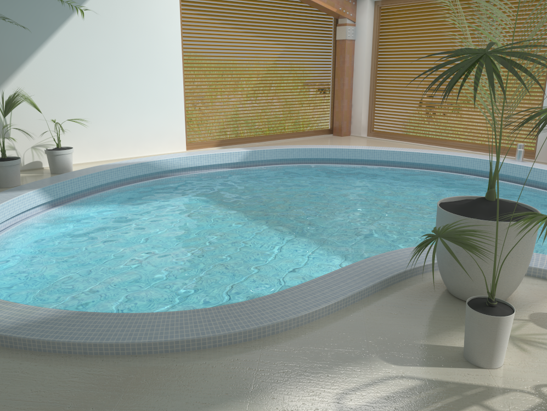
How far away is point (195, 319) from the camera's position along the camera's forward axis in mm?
2995

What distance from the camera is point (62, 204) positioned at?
673 centimetres

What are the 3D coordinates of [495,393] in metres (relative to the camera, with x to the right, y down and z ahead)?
(1.12, 0.94, 2.45)

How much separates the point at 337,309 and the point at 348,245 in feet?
6.60

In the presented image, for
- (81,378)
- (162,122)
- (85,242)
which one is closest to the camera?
(81,378)

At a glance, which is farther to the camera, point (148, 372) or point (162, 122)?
point (162, 122)

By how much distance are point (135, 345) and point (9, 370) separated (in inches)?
26.1

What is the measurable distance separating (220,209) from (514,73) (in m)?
4.94

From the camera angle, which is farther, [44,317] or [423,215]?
[423,215]

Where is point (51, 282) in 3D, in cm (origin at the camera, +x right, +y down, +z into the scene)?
(-196, 68, 430)

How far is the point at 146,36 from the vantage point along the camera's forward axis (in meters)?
8.41

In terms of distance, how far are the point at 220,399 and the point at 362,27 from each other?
399 inches

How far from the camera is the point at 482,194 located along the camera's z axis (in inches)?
289

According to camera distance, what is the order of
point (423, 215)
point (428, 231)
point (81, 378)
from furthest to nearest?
1. point (423, 215)
2. point (428, 231)
3. point (81, 378)

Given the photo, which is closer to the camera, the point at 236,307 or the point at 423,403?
the point at 423,403

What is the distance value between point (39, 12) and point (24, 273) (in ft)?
15.4

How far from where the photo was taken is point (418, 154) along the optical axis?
9045mm

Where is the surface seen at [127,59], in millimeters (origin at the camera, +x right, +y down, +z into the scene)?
(-2490, -2485, 8301)

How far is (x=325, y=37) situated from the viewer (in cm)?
1163

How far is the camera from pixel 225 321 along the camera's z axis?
9.75 ft

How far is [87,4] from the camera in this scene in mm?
7709

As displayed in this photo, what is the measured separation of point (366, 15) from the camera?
1079 centimetres

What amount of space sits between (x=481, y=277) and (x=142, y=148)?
22.7ft
